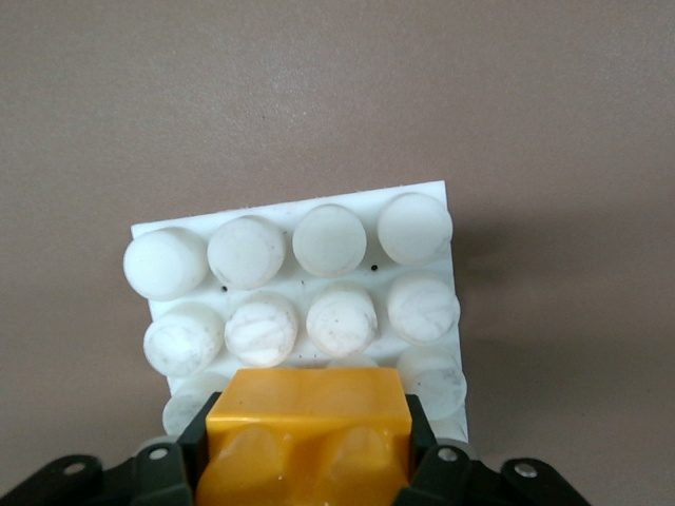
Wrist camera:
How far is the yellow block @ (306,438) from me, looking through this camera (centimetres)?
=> About 11.5cm.
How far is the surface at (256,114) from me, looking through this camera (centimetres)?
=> About 15.7cm.
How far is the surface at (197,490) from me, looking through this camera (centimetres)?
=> About 10.6cm.
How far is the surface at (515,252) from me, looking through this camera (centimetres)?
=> About 17.0cm.
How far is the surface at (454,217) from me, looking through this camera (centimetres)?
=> About 16.6cm.
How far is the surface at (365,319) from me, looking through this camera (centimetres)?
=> About 14.6cm.
